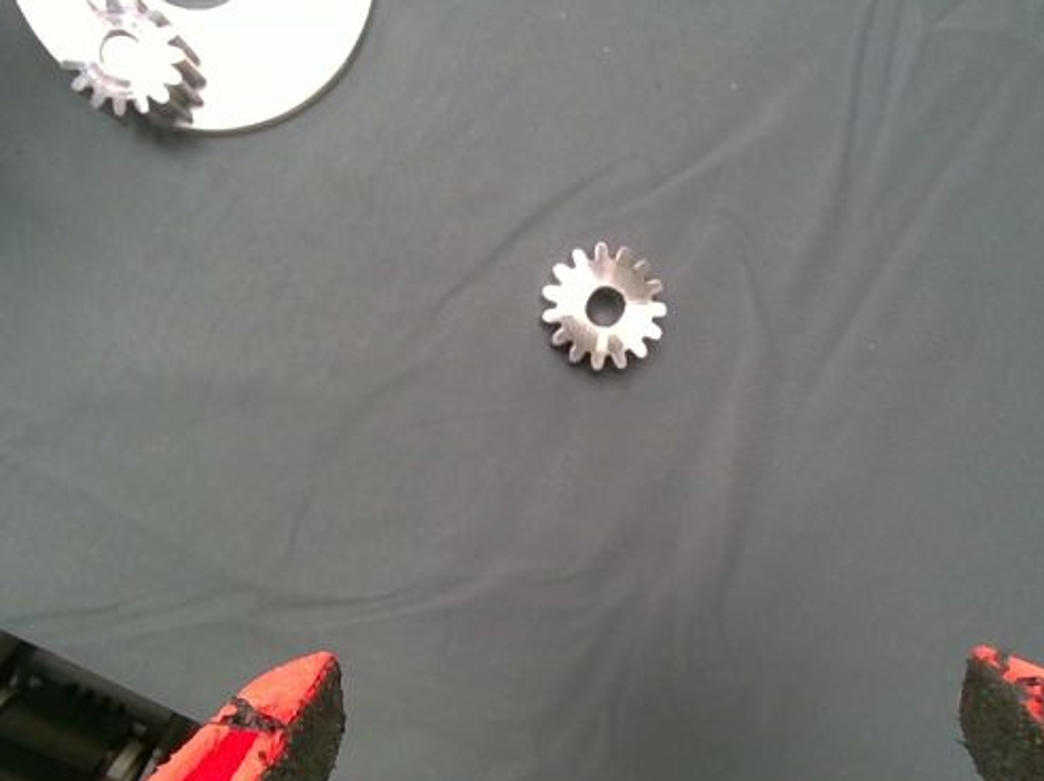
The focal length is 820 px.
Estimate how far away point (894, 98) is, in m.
0.359
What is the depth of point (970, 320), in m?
0.376
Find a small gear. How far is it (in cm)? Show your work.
Pixel: (615, 280)
Edge pixels: (581, 250), (627, 361)
Size in the image = √((627 − 581)² + (361 − 250)²) = 120 px
Physical size ≈ 4.8 cm
Depth = focal length × physical size ÷ size in the image = 820 × 4.8 ÷ 120 = 32.8 cm
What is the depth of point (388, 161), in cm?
33.5
